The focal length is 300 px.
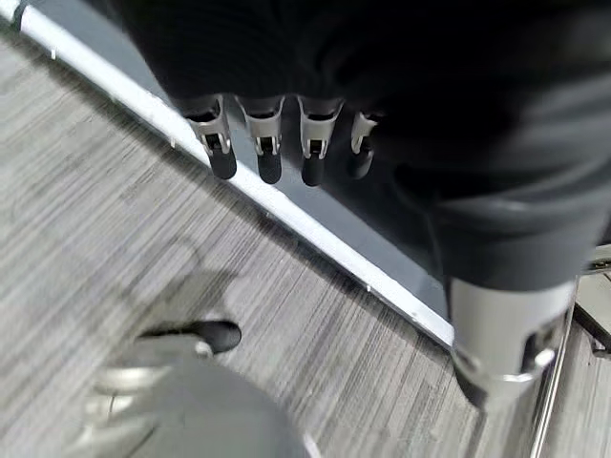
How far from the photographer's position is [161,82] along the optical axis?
84 millimetres

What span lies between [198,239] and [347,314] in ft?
1.241

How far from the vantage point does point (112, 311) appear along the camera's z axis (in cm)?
55.2

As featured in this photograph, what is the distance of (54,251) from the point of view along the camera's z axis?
54.2cm

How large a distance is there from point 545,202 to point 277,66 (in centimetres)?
6.2

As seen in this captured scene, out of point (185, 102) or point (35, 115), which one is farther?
point (35, 115)

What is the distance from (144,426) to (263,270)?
0.443 metres

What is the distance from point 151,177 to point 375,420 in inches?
28.40

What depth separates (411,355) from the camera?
0.750 meters

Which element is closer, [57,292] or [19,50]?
[57,292]

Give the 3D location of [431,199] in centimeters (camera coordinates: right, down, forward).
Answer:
(2.4, -0.9, 6.0)

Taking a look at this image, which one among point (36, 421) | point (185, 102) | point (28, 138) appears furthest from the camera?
point (28, 138)

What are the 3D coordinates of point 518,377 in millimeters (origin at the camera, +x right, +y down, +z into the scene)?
(56, 35, 81)

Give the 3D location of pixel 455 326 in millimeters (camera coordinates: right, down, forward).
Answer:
(39, 22, 81)

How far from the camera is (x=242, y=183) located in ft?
1.762

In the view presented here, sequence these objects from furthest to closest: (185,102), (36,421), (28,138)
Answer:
1. (28,138)
2. (36,421)
3. (185,102)

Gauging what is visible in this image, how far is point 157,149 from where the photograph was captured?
64.4 cm

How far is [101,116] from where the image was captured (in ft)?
2.041

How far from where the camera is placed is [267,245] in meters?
0.681

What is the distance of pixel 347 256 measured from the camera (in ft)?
1.871

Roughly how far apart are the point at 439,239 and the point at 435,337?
2.020 ft

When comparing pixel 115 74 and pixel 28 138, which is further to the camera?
pixel 28 138

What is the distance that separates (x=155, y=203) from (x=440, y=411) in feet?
2.697
